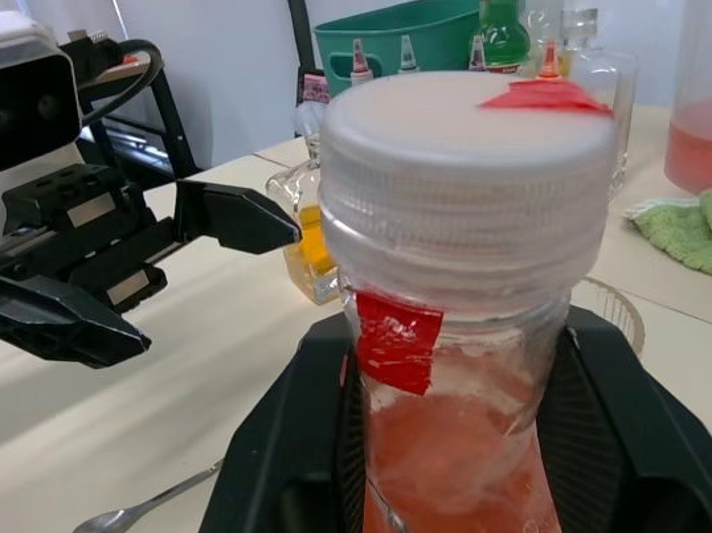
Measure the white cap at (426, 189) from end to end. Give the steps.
True size ≈ 3.5 cm
Endpoints: (322, 185), (606, 197)
Apparent size = √((606 - 322)² + (197 - 185)²) = 284 px
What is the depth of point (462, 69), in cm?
53.6
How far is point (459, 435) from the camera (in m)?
0.08
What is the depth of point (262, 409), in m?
0.06
